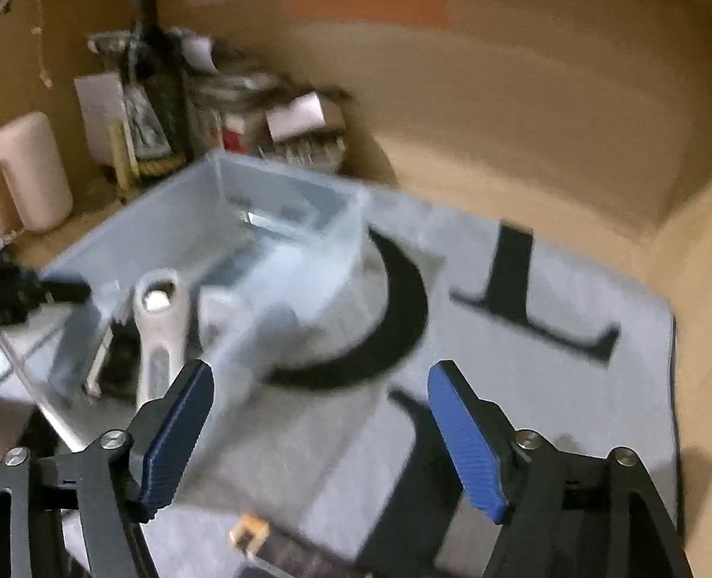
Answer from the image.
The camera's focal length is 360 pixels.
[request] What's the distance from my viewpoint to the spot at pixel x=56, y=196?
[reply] Around 334 mm
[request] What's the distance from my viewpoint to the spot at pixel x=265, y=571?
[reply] Around 145 mm
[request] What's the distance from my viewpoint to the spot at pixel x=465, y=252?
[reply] Around 352 mm
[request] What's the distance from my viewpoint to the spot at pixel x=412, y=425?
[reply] Around 221 mm
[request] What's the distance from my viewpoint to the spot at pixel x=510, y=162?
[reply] Around 392 mm
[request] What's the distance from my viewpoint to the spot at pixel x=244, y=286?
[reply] Around 294 mm
